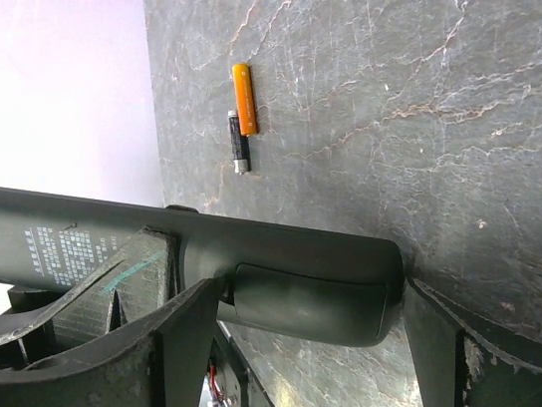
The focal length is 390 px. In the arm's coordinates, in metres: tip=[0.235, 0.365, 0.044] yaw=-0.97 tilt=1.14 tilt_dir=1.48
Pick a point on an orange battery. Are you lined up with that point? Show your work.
Orange battery: at (241, 75)
Going straight down, the gripper lands at: (308, 287)
Offset right in the picture ≈ -0.122 m
Offset up in the picture ≈ 0.092 m
Picture right, in the arm's axes = (cos(yaw), sin(yaw)) = (cos(-0.97), sin(-0.97)) = (0.565, -0.825)
Picture up, in the arm's axes = (-sin(yaw), cos(yaw)) = (0.825, 0.565)
Move = offset right · picture right + offset up · picture up = -0.122 · (0.565, -0.825) + 0.092 · (0.825, 0.565) = (0.007, 0.153) m
Goal = tip + move = (0.235, 0.365) + (0.007, 0.153) = (0.242, 0.518) m
Distance to move = √(0.007² + 0.153²) = 0.153 m
Lined up (within 0.02 m)? 0.153 ≥ 0.02, so no
